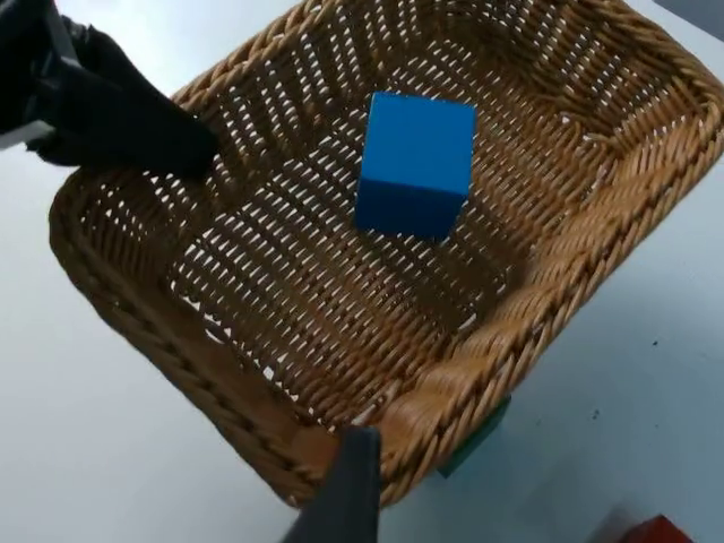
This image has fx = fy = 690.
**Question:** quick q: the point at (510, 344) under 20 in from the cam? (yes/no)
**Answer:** Yes.

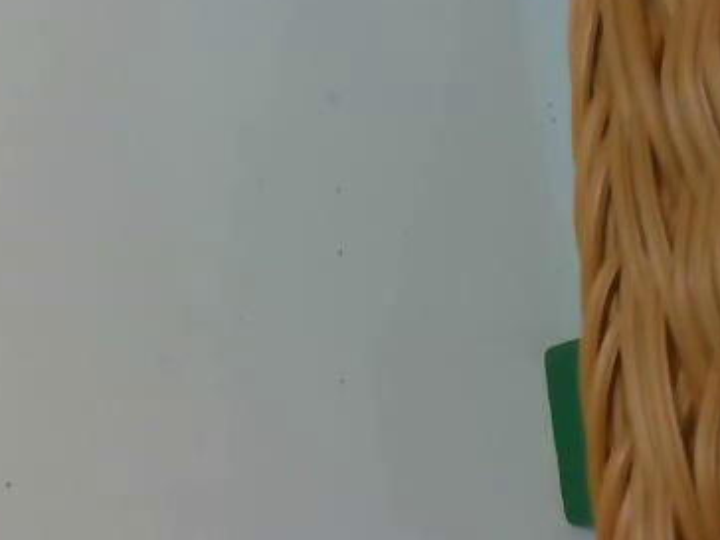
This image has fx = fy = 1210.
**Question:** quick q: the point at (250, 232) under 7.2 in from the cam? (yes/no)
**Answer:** No.

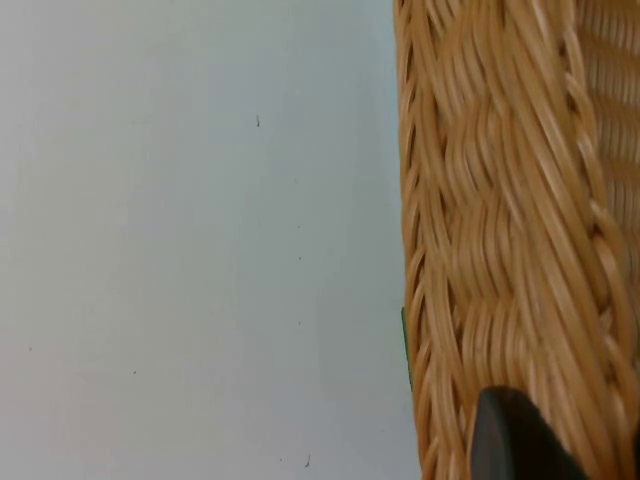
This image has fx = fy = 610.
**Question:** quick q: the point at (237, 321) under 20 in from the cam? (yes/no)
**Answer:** Yes.

